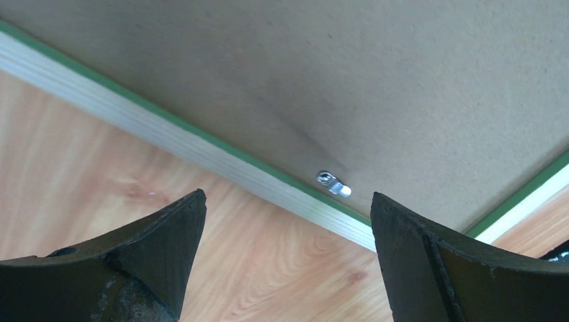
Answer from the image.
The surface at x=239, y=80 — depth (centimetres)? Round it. 13 cm.
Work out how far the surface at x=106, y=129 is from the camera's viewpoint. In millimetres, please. 152 mm.
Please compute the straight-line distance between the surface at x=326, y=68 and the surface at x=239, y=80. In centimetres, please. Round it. 4 cm.
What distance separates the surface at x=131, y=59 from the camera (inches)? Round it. 5 in.
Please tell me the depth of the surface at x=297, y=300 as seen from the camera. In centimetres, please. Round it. 24 cm.
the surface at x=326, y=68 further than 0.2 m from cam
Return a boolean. False
